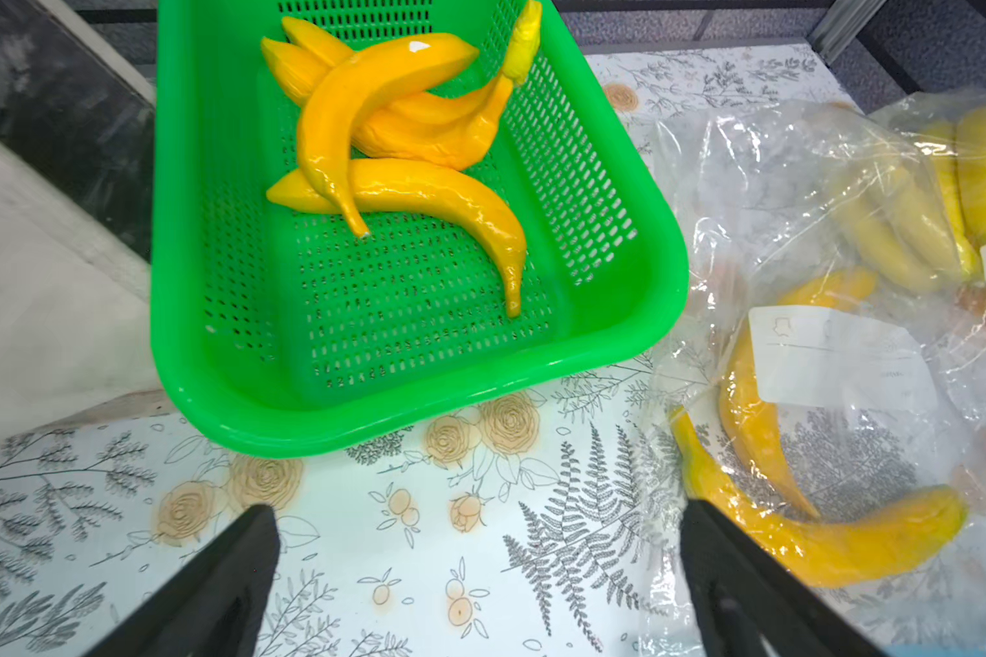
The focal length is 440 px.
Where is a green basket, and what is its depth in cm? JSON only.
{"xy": [416, 407], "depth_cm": 19.4}
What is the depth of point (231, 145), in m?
0.284
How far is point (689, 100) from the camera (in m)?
0.457
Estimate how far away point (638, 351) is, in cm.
21.8
